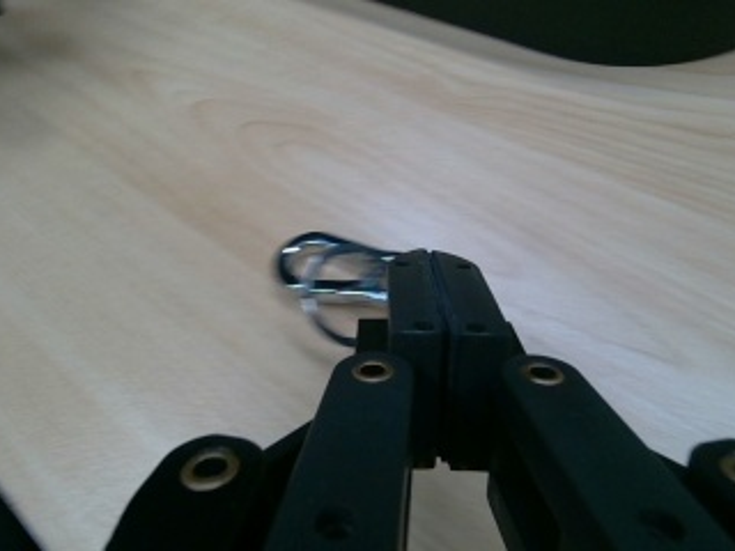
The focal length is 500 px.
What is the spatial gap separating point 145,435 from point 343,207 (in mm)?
91

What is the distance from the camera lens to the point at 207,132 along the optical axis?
205 mm

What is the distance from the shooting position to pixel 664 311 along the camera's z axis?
0.436 feet

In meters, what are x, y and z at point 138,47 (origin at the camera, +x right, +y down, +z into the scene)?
(-0.112, -0.112, 0.247)

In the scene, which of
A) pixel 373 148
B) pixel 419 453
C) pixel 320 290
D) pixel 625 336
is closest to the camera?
pixel 419 453

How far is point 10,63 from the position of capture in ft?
0.851

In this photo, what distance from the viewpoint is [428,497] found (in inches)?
4.69

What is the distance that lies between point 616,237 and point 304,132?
0.389ft

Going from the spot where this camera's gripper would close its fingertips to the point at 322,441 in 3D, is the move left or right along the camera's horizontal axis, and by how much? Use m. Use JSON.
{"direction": "left", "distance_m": 0.019}

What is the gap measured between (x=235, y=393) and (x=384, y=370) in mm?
81

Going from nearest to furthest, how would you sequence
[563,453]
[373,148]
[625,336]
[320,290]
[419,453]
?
[563,453]
[419,453]
[625,336]
[320,290]
[373,148]

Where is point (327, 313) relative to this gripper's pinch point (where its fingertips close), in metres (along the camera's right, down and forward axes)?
(-0.025, 0.005, 0.039)

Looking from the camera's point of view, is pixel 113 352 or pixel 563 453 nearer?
pixel 563 453

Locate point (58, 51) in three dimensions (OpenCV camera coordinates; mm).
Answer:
(-157, -114, 258)

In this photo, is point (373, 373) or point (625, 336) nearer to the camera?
point (373, 373)

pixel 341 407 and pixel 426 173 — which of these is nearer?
pixel 341 407

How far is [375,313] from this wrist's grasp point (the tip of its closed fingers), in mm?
38

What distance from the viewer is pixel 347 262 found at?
159 millimetres

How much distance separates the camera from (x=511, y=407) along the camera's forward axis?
69 millimetres

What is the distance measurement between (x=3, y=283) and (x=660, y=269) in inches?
8.53

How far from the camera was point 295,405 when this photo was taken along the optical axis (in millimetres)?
138

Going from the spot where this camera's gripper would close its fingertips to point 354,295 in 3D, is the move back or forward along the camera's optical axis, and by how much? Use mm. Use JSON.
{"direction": "forward", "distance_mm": 37}

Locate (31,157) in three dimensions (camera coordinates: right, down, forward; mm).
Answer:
(-143, -50, 216)

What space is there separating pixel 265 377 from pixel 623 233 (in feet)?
0.376

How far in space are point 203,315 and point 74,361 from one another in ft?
0.138

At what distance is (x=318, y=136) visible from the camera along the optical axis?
0.192 m

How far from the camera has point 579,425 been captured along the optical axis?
0.061 metres
